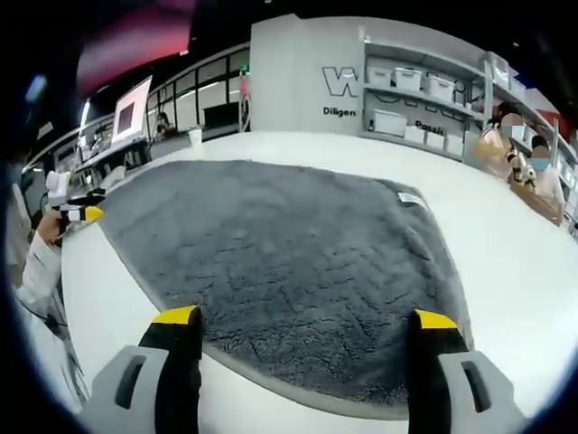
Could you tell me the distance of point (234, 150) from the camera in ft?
1.957

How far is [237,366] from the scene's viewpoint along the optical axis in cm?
8.4

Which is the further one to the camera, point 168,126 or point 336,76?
point 168,126

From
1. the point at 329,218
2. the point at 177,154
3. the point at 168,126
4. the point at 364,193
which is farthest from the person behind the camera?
the point at 168,126

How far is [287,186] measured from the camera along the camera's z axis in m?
0.294

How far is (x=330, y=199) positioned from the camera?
0.843 ft

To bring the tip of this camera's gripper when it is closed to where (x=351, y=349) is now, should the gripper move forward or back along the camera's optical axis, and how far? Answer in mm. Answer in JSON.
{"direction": "back", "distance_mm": 33}

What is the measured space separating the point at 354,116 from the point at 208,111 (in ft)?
9.789

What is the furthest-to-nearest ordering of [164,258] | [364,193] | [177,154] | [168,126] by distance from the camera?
[168,126], [177,154], [364,193], [164,258]

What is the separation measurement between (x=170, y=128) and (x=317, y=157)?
3.189 metres

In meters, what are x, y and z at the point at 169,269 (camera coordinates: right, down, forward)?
(-0.120, 0.041, 0.143)

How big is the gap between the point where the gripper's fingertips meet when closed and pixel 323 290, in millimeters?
12

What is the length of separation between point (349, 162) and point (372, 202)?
237 millimetres

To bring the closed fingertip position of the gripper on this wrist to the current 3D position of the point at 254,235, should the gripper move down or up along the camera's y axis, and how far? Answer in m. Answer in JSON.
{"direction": "up", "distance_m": 0.045}

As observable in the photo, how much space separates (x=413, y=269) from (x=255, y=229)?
0.528 feet

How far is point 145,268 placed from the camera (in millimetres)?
142

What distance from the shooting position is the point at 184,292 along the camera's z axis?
12.5cm

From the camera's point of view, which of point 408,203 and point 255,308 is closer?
point 255,308

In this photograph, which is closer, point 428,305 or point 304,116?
point 428,305

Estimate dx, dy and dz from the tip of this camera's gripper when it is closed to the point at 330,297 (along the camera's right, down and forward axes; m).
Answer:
(0.011, -0.004, 0.001)

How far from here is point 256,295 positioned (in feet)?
0.426

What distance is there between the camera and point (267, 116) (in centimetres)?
256.1

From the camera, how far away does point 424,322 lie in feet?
0.266

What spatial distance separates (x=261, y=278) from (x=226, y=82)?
4420 millimetres

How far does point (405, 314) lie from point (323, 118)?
2822 mm

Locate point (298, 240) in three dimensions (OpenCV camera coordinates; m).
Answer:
(-0.001, 0.015, 0.183)

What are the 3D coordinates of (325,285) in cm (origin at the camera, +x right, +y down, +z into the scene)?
(2.0, 4.5, 13.8)
